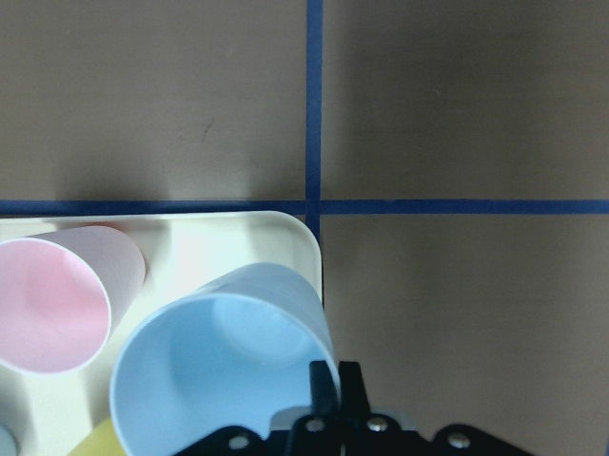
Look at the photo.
How far away does the spot at 473,225 sit from the point where this was shot? A rough figure will do. Tell me briefly. 31 cm.
Work out how far the spot at 539,435 is from the camera's viewpoint. A rough figure will do. Answer in a sentence. The camera is 34 cm from the spot at 539,435.
How far away from the viewer does the spot at 149,439 sit? A rough figure will do. Answer in a sentence. It's about 16 cm away.
the spot at 328,123 further than 70 cm from cam
Return a boolean. False
